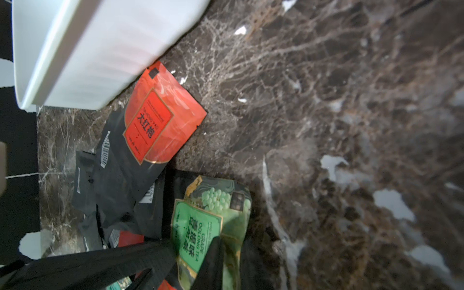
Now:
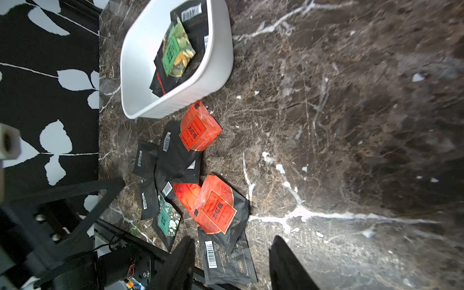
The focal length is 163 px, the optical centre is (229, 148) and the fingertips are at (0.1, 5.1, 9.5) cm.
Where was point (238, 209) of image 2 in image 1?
out of view
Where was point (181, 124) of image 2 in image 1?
[125, 112]
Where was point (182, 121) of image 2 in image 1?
[128, 108]
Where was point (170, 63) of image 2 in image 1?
out of view
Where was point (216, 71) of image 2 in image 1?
out of view
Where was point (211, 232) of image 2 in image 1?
out of view
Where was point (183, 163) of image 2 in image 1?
[131, 192]
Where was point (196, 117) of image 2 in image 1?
[153, 94]
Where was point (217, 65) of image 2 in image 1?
out of view
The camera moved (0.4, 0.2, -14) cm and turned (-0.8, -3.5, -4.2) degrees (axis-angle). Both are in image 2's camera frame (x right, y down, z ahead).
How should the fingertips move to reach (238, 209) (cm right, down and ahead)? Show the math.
In image 1: out of view, so can't triangulate
Depth ≈ 22.8 cm
Right of the camera ≈ 1.3 cm
Down from the camera ≈ 7.9 cm
Offset = (right, down, depth) - fingertips = (1.3, 7.9, 22.8) - (0.1, 5.1, 9.5) = (1.2, 2.8, 13.3) cm
Between the fingers? no
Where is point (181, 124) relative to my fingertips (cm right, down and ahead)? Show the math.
In image 1: (125, 112)
Lens distortion: small
Corrected for the turn = (125, 112) rotated by (0.8, 3.5, 4.2) degrees = (141, 104)
Shift in x = 141 - 181 = -40 px
Pixels from centre = 141 - 229 = -88 px
Depth = (focal length · move right - pixels from centre · move ahead) / shift = (163 · 0.4 - (-88) · (-14)) / (-40) = (65.2 - 1232) / (-40) = -1166.8 / (-40) = 29.2 cm
Right of the camera ≈ -8.7 cm
Down from the camera ≈ -4.0 cm
Offset = (right, down, depth) - fingertips = (-8.7, -4.0, 29.2) - (0.1, 5.1, 9.5) = (-8.8, -9.1, 19.7) cm
Between the fingers? no
